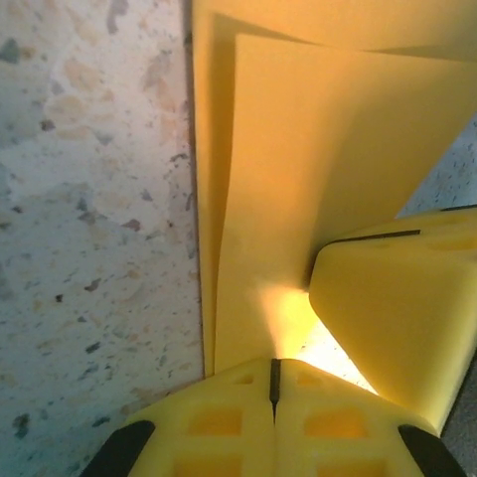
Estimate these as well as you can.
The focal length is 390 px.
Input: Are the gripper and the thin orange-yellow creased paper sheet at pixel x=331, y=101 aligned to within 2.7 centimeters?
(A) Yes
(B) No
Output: B
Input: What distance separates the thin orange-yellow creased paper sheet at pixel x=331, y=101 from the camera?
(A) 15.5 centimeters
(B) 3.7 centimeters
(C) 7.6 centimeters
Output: C
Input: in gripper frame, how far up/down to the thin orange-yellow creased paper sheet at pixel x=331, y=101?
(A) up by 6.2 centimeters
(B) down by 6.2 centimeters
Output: A
